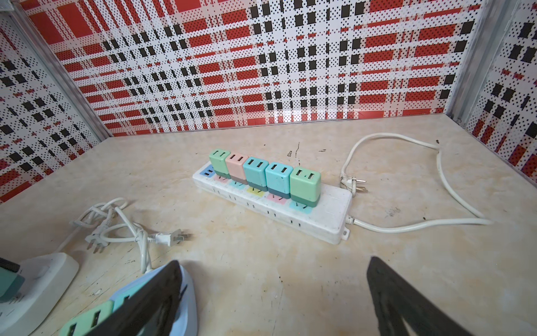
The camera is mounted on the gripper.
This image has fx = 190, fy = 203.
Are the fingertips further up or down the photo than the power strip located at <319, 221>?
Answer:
down
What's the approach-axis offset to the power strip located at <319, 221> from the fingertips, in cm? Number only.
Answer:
13.7
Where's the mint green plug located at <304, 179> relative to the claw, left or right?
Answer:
right
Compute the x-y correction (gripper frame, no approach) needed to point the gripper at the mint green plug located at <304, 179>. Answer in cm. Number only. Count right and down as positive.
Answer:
(4.6, 4.3)
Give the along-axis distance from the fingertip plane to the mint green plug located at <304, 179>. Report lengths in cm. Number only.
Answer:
16.1
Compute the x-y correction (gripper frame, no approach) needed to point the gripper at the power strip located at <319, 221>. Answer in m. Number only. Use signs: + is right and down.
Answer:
(0.066, 0.091)
